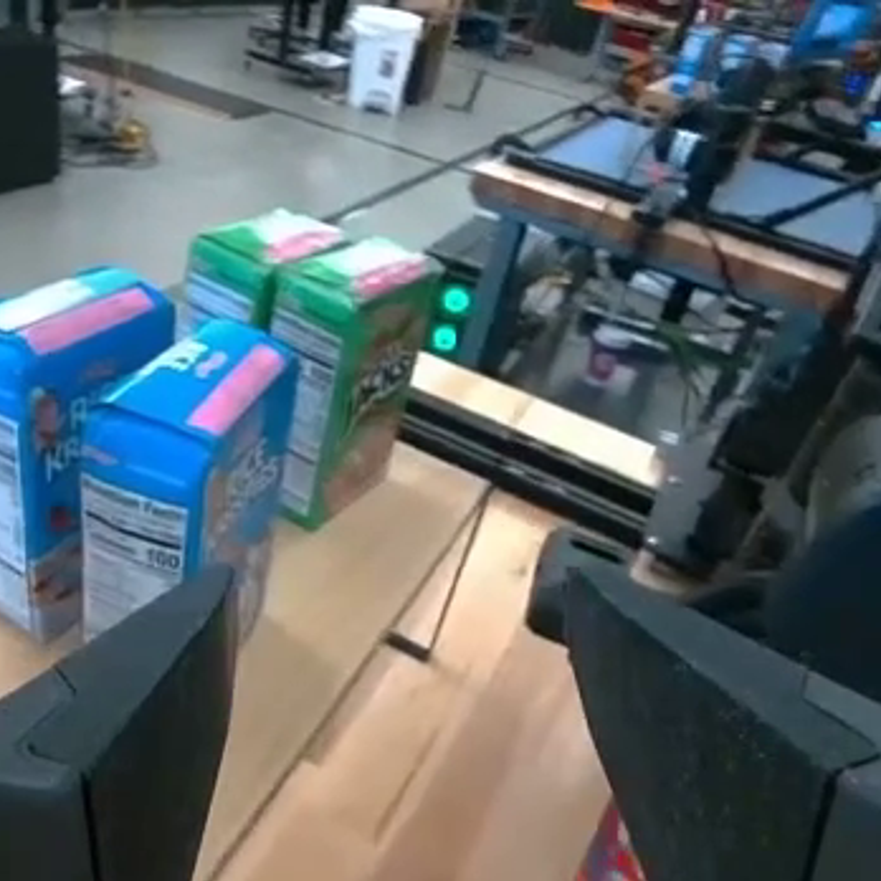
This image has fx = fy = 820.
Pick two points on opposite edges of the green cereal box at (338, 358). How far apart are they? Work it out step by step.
Actual size ≈ 13.5 cm
Opposite edges: (295, 521), (370, 240)
Size in the image = √((370 − 295)² + (521 − 240)²) = 291 px
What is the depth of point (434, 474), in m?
0.46
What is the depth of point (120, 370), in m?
0.28
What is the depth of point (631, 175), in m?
1.69
